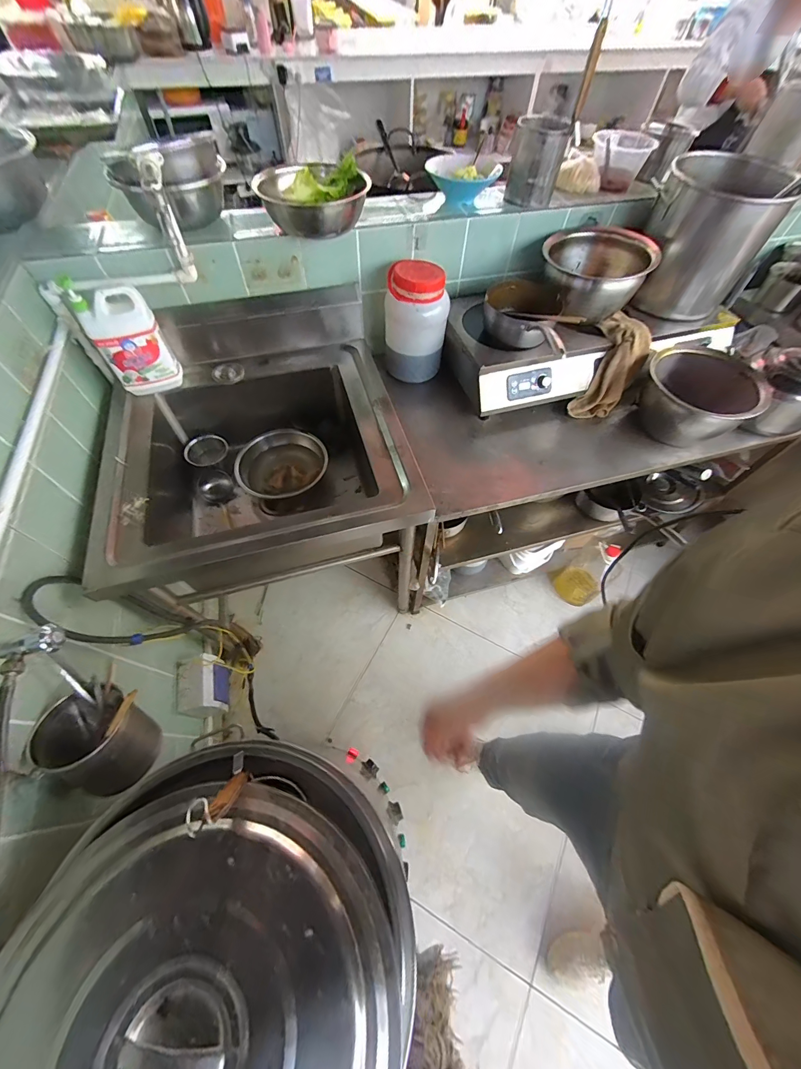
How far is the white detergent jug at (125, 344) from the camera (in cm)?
90.7
